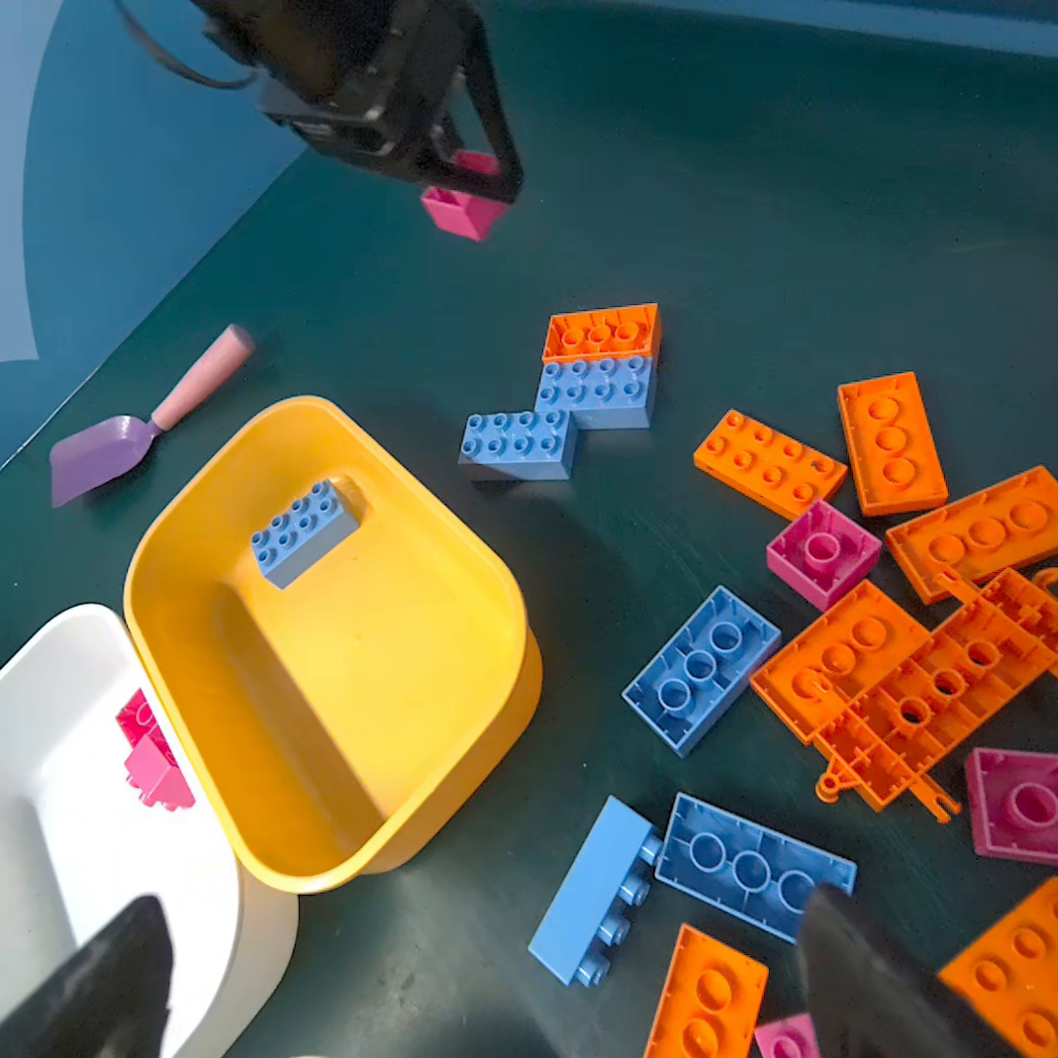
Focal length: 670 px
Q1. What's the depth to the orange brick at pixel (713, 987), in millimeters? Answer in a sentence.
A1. The camera is separated from the orange brick at pixel (713, 987) by 246 millimeters.

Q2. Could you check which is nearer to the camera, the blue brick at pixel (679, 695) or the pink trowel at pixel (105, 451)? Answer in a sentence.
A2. Between the blue brick at pixel (679, 695) and the pink trowel at pixel (105, 451), the lens is nearest to the blue brick.

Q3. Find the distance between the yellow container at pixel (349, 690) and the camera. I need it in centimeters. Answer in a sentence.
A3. From where the picture was taken, the yellow container at pixel (349, 690) is about 37.2 centimeters away.

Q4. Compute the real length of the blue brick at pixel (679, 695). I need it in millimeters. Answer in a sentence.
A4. Along its longest axis, the blue brick at pixel (679, 695) measures 65 millimeters.

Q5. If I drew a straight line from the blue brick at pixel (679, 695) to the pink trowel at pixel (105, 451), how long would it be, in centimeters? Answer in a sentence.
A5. The Euclidean distance from the blue brick at pixel (679, 695) to the pink trowel at pixel (105, 451) measures 49.1 centimeters.

